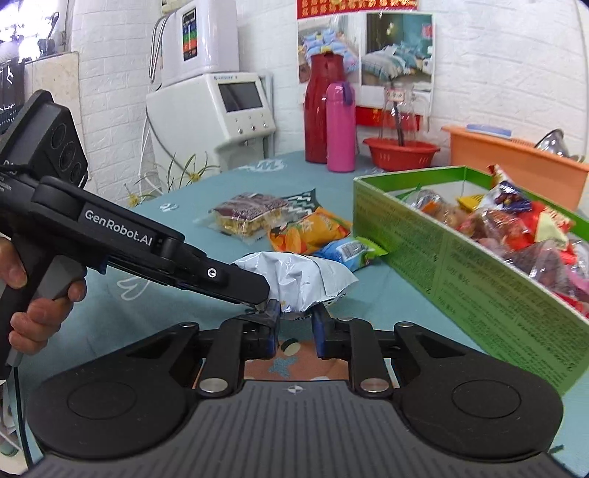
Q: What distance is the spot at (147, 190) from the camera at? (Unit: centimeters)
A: 99.5cm, roughly.
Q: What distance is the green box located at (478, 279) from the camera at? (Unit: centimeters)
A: 15.3cm, roughly.
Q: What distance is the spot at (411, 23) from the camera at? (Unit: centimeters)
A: 47.6cm, roughly.
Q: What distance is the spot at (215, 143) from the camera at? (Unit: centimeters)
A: 72.3cm, roughly.
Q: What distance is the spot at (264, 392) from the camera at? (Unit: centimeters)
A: 5.4cm, roughly.
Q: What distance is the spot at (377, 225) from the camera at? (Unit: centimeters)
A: 26.1cm, roughly.
